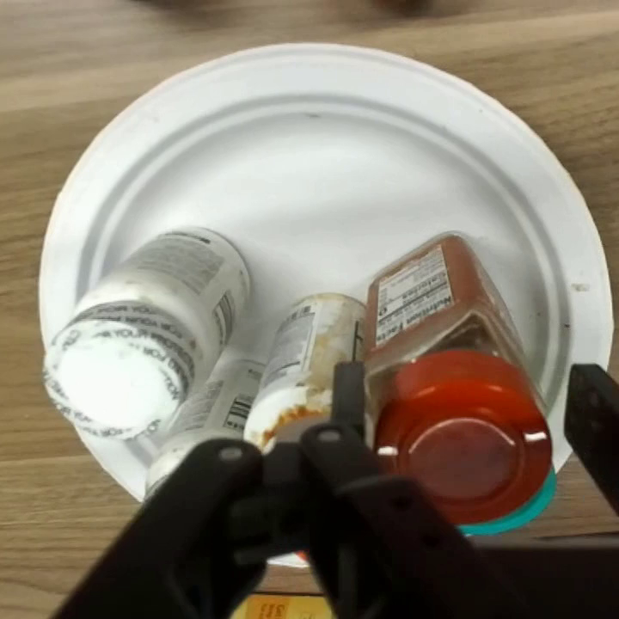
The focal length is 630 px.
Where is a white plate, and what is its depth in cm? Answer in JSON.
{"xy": [318, 149], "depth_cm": 22.6}
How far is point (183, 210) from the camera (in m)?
0.239
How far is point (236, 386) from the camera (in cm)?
24.6
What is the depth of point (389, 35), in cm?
21.5
